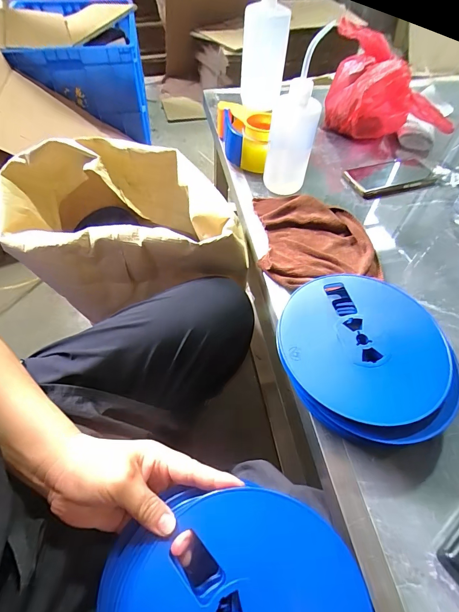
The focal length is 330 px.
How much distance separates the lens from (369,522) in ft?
0.977

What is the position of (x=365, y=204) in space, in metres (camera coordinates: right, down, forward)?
(0.236, -0.176, 0.564)

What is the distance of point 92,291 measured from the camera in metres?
0.545

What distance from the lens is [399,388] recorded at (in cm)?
30.9

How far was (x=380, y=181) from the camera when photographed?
25.65 inches

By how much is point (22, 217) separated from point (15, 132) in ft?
2.160

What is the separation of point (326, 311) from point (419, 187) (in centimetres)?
39.6

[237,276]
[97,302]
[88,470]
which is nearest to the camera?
[88,470]

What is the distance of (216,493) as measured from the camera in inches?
10.27

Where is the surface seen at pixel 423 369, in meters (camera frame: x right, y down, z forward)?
(0.190, 0.063, 0.319)

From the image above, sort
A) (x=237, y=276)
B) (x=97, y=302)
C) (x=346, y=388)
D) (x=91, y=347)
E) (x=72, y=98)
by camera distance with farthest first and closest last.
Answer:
(x=72, y=98) > (x=97, y=302) > (x=237, y=276) > (x=91, y=347) > (x=346, y=388)

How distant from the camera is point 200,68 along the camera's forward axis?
171.5 cm

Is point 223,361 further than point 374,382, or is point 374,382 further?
point 223,361

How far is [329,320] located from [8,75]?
4.206ft

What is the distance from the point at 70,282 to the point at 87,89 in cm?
101.4

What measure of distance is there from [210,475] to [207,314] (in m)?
0.198

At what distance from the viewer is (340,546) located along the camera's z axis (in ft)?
0.783

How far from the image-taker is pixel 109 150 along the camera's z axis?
0.554m

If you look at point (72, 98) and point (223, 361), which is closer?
point (223, 361)

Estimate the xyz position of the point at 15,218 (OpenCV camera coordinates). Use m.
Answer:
(-0.338, -0.138, 0.513)

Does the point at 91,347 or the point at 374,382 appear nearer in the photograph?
the point at 374,382

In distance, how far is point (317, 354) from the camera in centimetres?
33.1

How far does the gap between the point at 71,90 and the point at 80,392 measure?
125.8 cm
